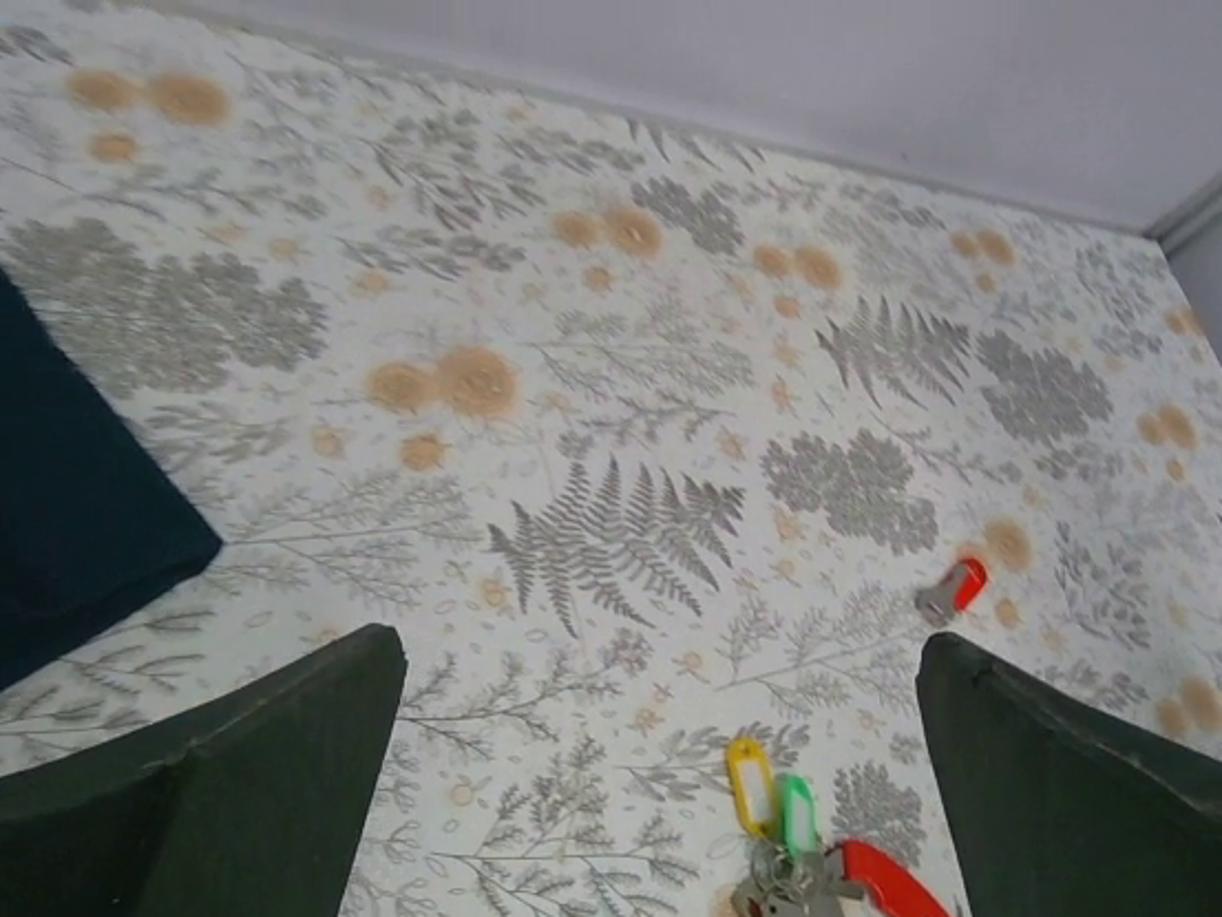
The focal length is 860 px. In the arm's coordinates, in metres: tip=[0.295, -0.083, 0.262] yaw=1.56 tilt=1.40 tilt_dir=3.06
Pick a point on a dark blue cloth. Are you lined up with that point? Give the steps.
Dark blue cloth: pixel (78, 531)
Spot straight below the gripper: (407, 858)
Offset right in the picture ≈ -0.144 m
Offset up in the picture ≈ 0.104 m
Picture right, in the arm's axes = (cos(yaw), sin(yaw)) = (cos(1.56), sin(1.56)) = (0.011, 1.000)
Picture up, in the arm's axes = (-sin(yaw), cos(yaw)) = (-1.000, 0.011)
Move = offset right × picture right + offset up × picture up = -0.144 × (0.011, 1.000) + 0.104 × (-1.000, 0.011) = (-0.106, -0.143) m
Goal = tip + move = (0.295, -0.083) + (-0.106, -0.143) = (0.189, -0.226) m
Length of the move = √((-0.106)² + (-0.143)²) = 0.178 m
Lined up (within 0.02 m)? 0.178 ≥ 0.02, so no
